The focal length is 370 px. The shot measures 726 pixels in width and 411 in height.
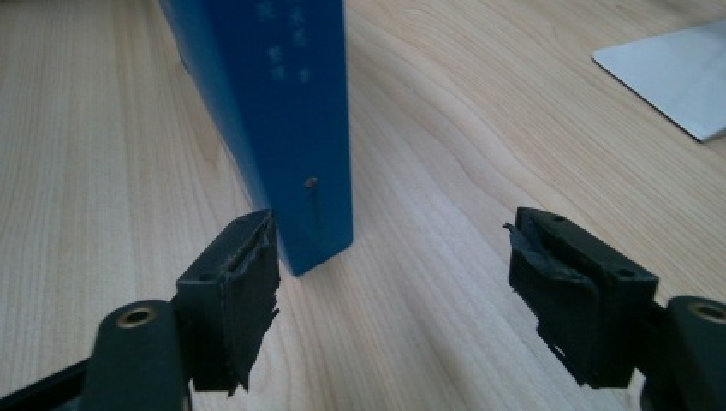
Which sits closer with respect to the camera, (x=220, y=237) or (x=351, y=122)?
(x=220, y=237)

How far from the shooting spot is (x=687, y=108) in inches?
7.80

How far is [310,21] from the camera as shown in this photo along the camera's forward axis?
8.4 cm

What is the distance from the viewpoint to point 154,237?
0.502 ft

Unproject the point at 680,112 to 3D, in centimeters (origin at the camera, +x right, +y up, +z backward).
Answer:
(16.9, 4.9, -19.6)

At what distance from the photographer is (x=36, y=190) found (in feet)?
0.551

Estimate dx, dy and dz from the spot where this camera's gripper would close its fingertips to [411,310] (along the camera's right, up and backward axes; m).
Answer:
(0.009, -0.032, -0.024)

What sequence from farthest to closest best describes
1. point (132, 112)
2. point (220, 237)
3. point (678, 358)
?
point (132, 112)
point (220, 237)
point (678, 358)

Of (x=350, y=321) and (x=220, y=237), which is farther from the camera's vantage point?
(x=350, y=321)

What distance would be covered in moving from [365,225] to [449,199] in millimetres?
40

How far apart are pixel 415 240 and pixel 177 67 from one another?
7.10 inches

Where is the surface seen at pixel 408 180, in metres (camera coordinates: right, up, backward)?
(0.021, 0.011, -0.172)

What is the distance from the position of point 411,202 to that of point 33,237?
0.159 metres

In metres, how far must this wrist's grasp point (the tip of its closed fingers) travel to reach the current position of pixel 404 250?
0.041

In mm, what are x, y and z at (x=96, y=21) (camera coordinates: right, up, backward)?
(-184, 128, -256)

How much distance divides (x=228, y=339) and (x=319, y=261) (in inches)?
3.15

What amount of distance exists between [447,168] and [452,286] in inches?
2.34

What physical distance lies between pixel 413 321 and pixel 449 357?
0.66 inches

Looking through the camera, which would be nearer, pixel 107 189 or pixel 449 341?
pixel 449 341

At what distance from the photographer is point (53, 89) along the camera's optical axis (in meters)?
0.211

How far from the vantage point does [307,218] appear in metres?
0.126

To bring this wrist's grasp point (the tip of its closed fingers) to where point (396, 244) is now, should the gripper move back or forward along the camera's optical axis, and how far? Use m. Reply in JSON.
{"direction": "forward", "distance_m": 0.040}

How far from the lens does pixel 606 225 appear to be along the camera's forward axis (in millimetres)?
157

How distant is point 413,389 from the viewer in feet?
0.395

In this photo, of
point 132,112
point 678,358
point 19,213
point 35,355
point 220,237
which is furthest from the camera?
point 132,112

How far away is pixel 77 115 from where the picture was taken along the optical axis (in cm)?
19.8

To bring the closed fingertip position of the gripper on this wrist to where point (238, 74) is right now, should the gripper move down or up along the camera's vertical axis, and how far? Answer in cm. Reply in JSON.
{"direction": "up", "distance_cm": 3.6}
